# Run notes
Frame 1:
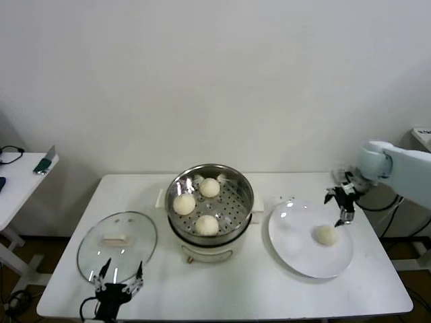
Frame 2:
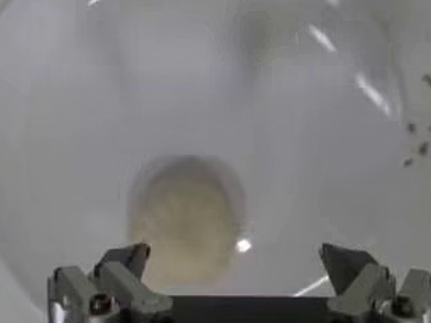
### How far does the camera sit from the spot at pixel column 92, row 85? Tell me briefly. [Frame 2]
Approximately 332mm.

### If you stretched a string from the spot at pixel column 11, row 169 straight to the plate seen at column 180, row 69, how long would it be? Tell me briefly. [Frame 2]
~142mm

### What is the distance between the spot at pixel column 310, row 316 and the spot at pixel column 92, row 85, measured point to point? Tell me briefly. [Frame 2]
240mm

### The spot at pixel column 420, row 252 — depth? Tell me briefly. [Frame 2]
That's 370mm.

